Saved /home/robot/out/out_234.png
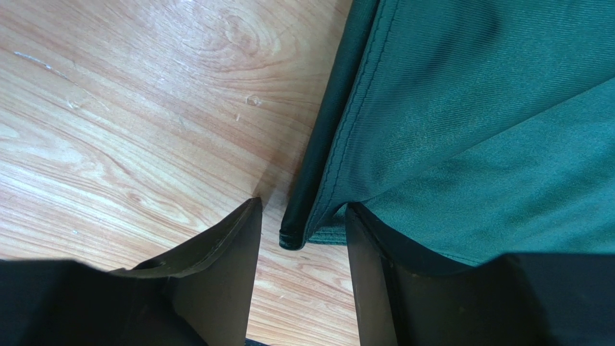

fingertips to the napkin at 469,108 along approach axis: 1.7 centimetres
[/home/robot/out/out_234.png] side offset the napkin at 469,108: right: 6.8 centimetres
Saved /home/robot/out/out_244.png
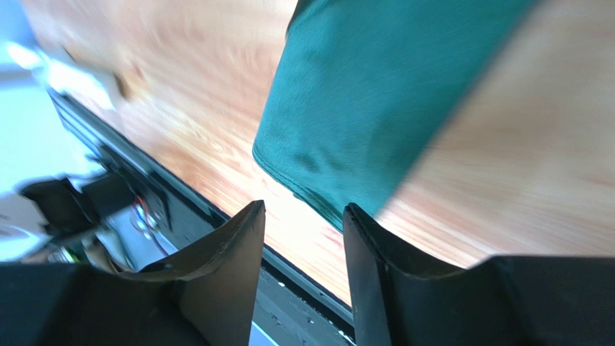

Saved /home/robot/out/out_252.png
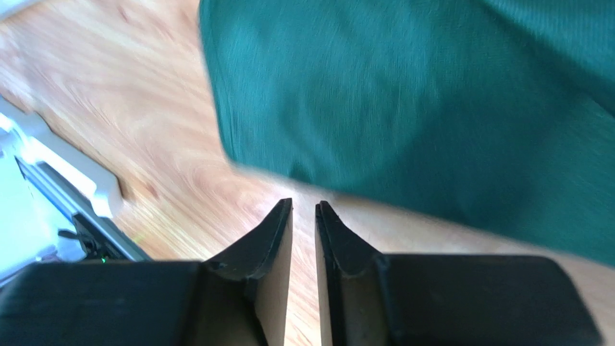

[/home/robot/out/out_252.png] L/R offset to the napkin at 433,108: right: 4.4 centimetres
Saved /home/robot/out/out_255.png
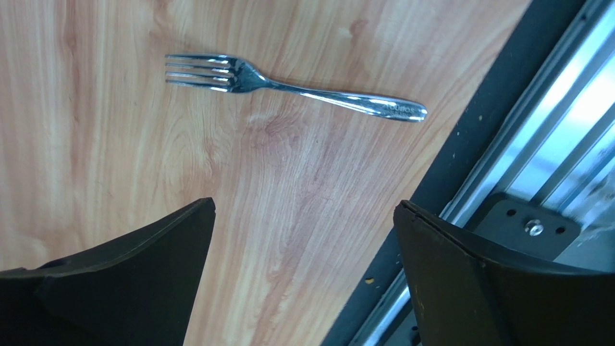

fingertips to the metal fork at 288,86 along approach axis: 9.0 centimetres
